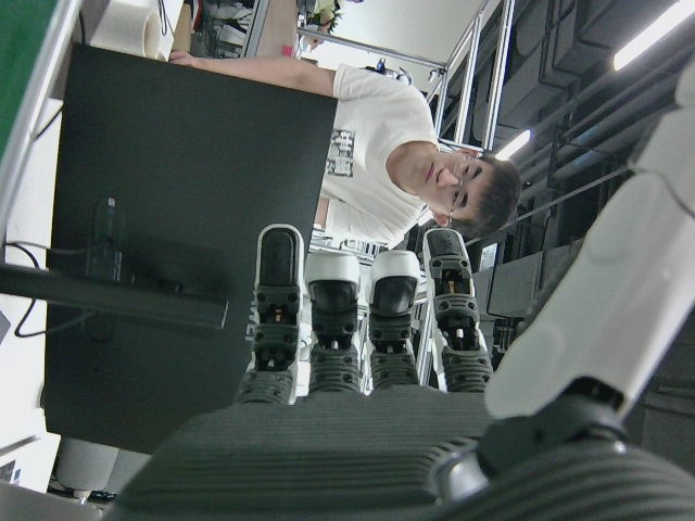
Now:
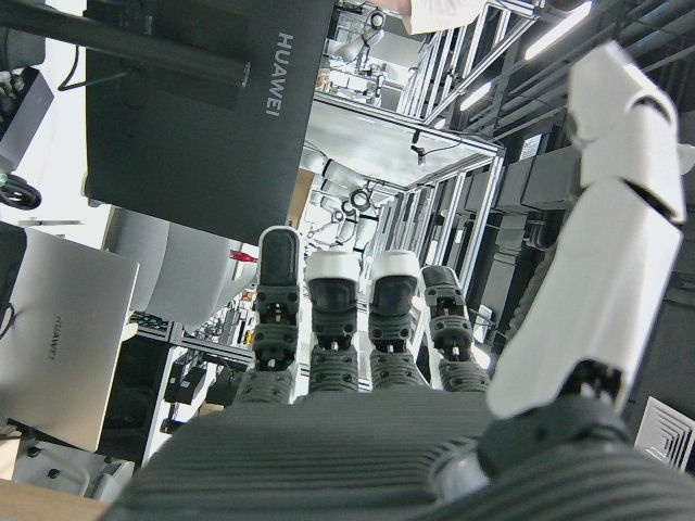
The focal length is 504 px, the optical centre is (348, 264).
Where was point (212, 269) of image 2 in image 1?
hidden
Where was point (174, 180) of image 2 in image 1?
[143, 411]
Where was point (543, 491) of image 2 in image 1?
on the gripper
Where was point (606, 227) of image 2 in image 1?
moved
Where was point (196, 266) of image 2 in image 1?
hidden
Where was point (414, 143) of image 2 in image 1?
hidden
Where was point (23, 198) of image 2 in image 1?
out of view
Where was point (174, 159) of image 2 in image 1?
[143, 389]
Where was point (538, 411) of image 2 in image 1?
on the gripper
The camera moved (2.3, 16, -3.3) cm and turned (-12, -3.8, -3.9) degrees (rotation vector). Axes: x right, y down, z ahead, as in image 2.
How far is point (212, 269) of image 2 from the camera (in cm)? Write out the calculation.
In image 1: hidden, so can't triangulate
Depth by eye ~ 212.7 cm
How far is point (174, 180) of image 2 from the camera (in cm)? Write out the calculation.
In image 1: (143, 411)
Lens distortion: small
Corrected for the turn = (143, 411) rotated by (12, 3.8, 3.9) degrees = (182, 287)
Parallax in y = 287 - 180 = 107 px
Pixels from centre = 287 - 264 = 23 px
Depth = (focal length * move down - pixels from centre * move ahead) / parallax = (504 * 16 - 23 * (-3.3)) / 107 = (8064 - (-75.9)) / 107 = 8139.9 / 107 = 76.1 cm
